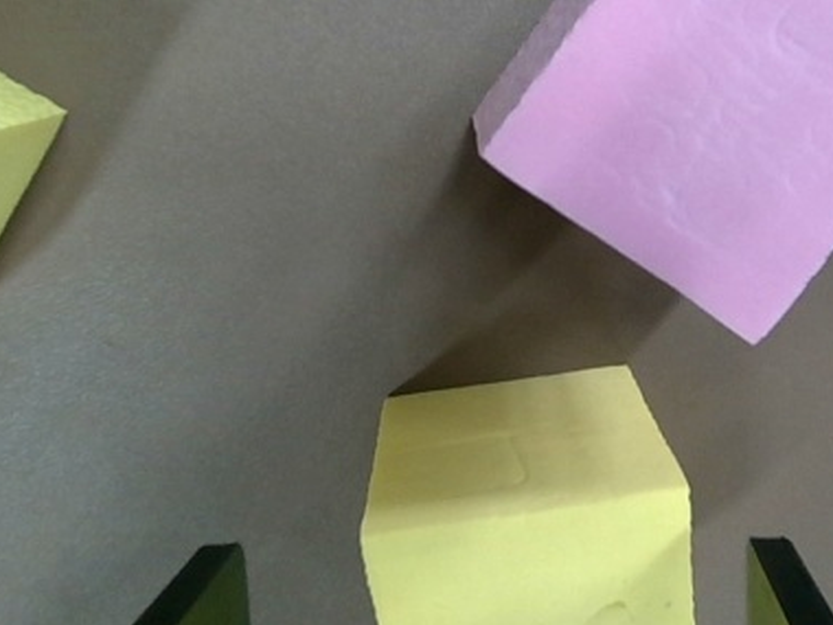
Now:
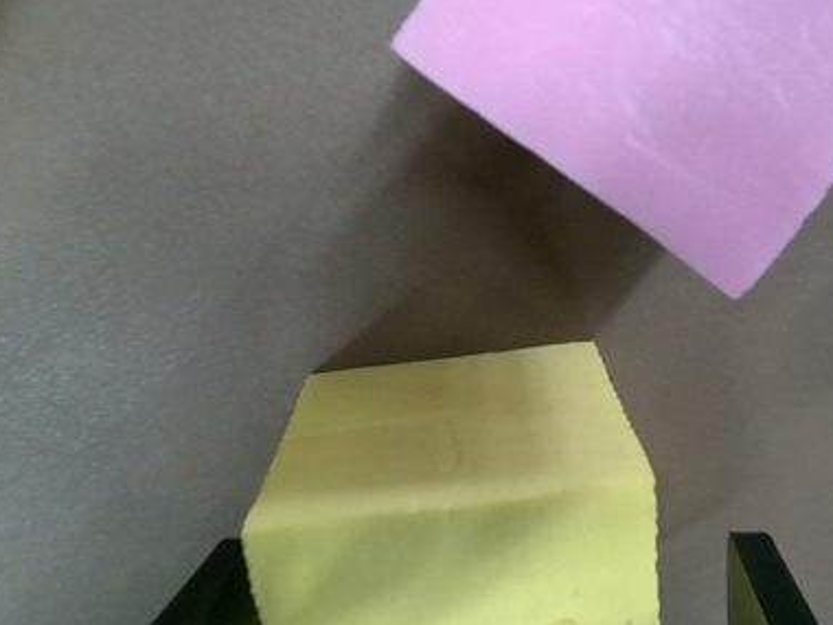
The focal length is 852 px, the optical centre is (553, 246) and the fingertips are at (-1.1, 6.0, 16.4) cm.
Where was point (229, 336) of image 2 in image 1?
[317, 367]
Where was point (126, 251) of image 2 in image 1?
[230, 297]
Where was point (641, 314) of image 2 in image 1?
[667, 340]
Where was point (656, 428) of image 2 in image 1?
[683, 437]
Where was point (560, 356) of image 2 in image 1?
[600, 379]
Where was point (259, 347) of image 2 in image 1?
[342, 375]
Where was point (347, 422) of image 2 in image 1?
[428, 440]
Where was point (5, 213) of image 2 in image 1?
[130, 268]
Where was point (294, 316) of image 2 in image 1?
[372, 349]
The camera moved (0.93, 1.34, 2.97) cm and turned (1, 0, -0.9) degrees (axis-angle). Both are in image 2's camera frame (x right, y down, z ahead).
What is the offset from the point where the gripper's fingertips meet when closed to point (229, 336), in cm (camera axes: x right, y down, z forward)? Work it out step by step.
In image 1: (317, 367)
Lens distortion: small
Without the rotation = (317, 367) rotated by (-1, 0, 0.9) degrees = (314, 378)
Disparity in x = 314 - 229 = 85 px
Pixels from centre = 314 - 553 = -239 px
Depth = (focal length * move right - pixels from centre * move ahead) / disparity = (852 * 0.93 - (-239) * 2.97) / 85 = (792.36 - (-709.83)) / 85 = 1502.19 / 85 = 17.7 cm
Right of the camera = (x - centre x) * depth / focal length = (229 - 553) * 17.7 / 852 = -6.7 cm
Down from the camera = (y - centre y) * depth / focal length = (336 - 246) * 17.7 / 852 = 1.9 cm
From the fingertips = (right, down, depth) - fingertips = (-6.7, 1.9, 17.7) - (-1.1, 6.0, 16.4) = (-5.6, -4.1, 1.3) cm
Between the fingers? no
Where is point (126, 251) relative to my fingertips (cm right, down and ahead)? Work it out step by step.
In image 1: (230, 297)
Lens distortion: small
Without the rotation = (230, 297) rotated by (-1, 0, 0.9) degrees = (229, 307)
Disparity in x = 229 - 126 = 103 px
Pixels from centre = 229 - 553 = -324 px
Depth = (focal length * move right - pixels from centre * move ahead) / disparity = (852 * 0.93 - (-324) * 2.97) / 103 = (792.36 - (-962.28)) / 103 = 1754.64 / 103 = 17.0 cm
Right of the camera = (x - centre x) * depth / focal length = (126 - 553) * 17.0 / 852 = -8.5 cm
Down from the camera = (y - centre y) * depth / focal length = (251 - 246) * 17.0 / 852 = 0.1 cm
From the fingertips = (right, down, depth) - fingertips = (-8.5, 0.1, 17.0) - (-1.1, 6.0, 16.4) = (-7.4, -5.9, 0.6) cm
Between the fingers? no
